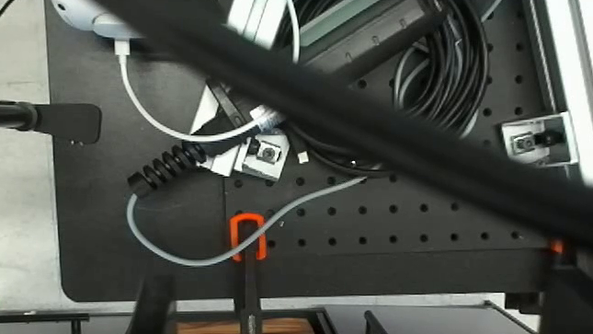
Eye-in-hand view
### How much distance separates the camera from pixel (16, 24)? In cm, please. Leave out the unit.
130.9

### Which one is closer up, pixel (204, 272) or pixel (316, 324)?
pixel (204, 272)

### Compute the depth of pixel (356, 247) in camera coordinates. In cm, please. Leave out the unit.
58.3

